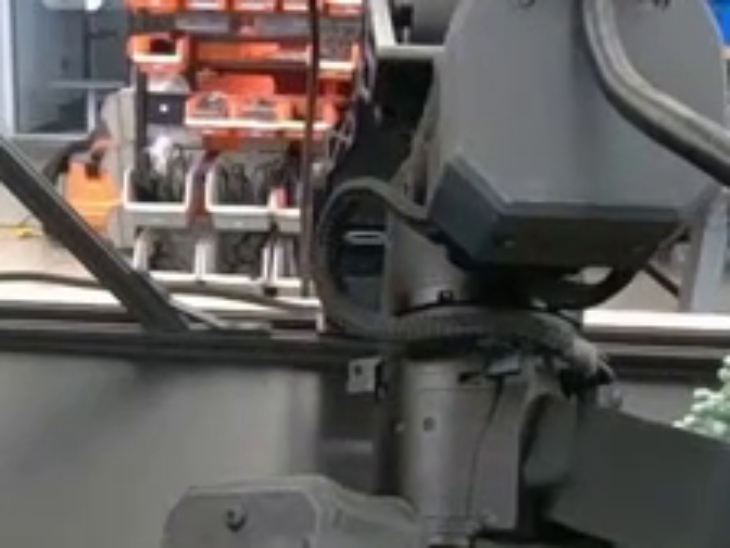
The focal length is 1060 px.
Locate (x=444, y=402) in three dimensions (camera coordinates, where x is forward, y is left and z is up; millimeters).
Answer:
(288, -20, -35)

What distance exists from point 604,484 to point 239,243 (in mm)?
2157

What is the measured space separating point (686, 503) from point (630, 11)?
11.2 cm

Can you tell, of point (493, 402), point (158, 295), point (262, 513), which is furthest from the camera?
point (158, 295)

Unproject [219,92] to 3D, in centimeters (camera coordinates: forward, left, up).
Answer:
(236.5, 32.8, 39.5)

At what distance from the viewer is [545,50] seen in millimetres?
244

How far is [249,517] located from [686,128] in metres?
0.12

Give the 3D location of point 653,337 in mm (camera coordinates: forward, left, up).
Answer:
(805, -204, -49)

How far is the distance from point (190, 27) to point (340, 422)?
5.984 ft

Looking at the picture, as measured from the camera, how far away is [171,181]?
239.9cm

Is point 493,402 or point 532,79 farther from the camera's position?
point 493,402

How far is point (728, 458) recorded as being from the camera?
0.25 metres

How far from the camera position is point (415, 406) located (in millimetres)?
291

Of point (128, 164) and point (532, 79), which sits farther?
point (128, 164)

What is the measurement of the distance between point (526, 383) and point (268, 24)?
6.877 feet

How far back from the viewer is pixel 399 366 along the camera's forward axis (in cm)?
30.2

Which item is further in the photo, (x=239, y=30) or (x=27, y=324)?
(x=239, y=30)

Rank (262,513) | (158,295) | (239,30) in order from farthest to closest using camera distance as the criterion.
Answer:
1. (239,30)
2. (158,295)
3. (262,513)

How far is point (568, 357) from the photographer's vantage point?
0.976 feet

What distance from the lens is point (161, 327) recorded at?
2.456ft

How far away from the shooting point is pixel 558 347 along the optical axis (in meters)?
0.29

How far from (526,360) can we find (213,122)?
2.11 meters

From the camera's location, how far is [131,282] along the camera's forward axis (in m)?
0.74
